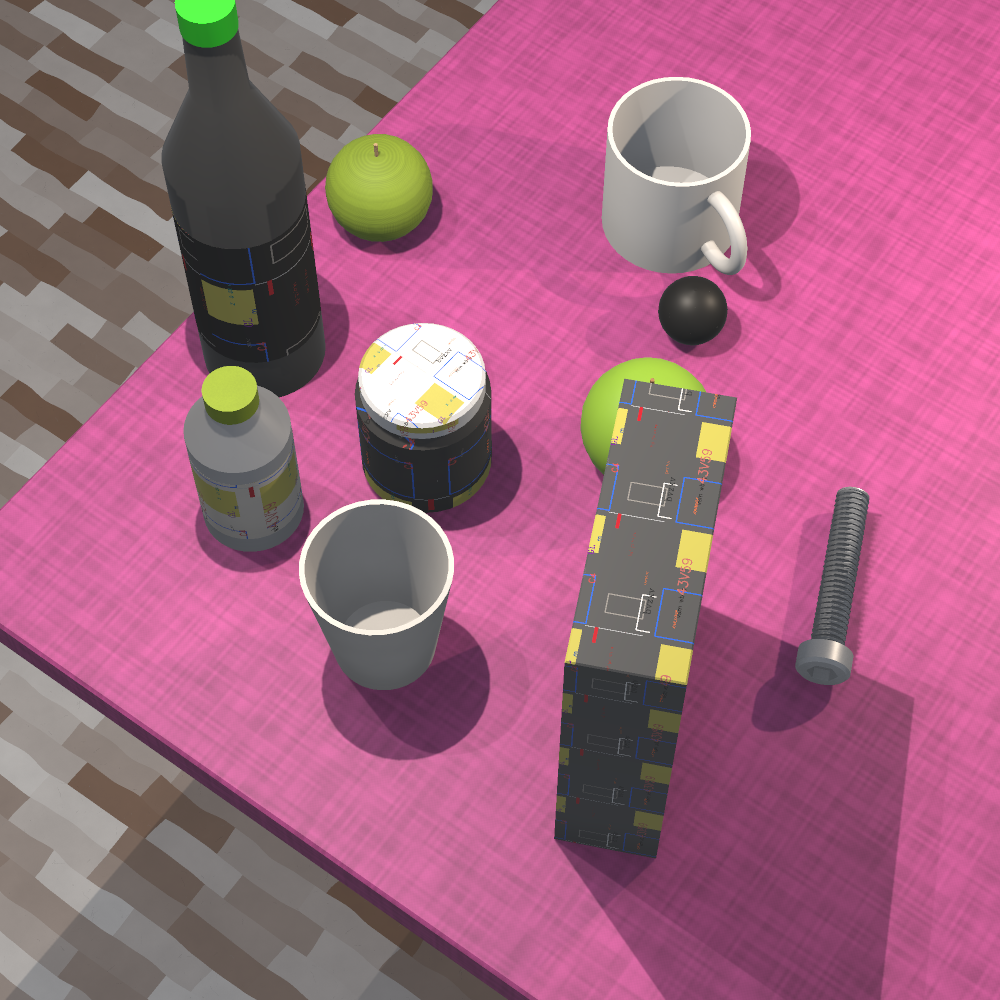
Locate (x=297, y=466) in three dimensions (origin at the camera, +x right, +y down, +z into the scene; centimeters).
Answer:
(-11.7, -1.9, 118.4)

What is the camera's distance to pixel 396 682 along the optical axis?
1.151m

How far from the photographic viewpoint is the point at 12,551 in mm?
1207

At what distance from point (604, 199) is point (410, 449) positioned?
0.252m

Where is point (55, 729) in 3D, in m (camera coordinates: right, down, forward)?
(-0.434, 0.224, 2.002)

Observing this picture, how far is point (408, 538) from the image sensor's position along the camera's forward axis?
1.134 m

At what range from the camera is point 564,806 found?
107.2 cm

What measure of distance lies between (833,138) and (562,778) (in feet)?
1.766

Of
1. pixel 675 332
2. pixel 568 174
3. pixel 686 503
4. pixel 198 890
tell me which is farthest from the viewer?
pixel 198 890

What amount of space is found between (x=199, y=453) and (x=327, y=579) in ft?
0.325

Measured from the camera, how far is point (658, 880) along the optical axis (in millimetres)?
1103

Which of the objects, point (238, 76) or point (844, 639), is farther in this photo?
point (844, 639)

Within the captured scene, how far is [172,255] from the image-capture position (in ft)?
7.545

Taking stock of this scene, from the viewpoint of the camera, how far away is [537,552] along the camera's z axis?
3.958ft

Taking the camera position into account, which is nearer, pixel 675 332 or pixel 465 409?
pixel 465 409

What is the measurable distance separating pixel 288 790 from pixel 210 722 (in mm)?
62

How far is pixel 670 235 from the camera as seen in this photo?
127.8 centimetres
